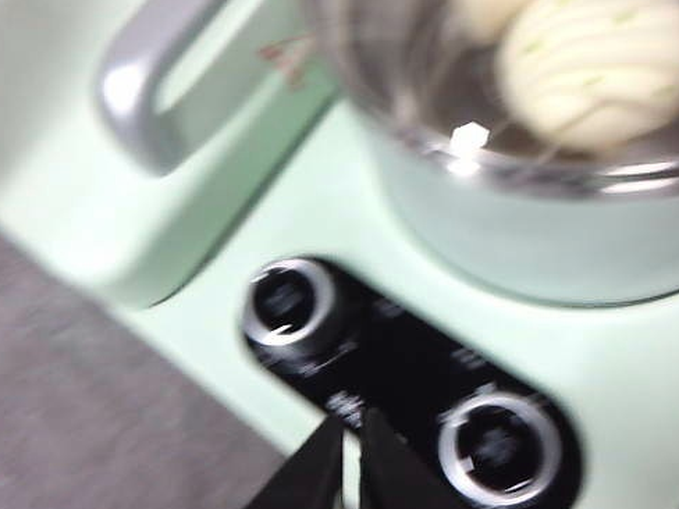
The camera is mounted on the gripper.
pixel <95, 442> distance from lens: 0.30 metres
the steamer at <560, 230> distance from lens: 0.16 metres
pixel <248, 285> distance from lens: 0.22 metres
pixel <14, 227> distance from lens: 0.25 metres
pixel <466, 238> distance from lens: 0.19 metres
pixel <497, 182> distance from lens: 0.15 metres
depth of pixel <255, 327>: 0.22 metres
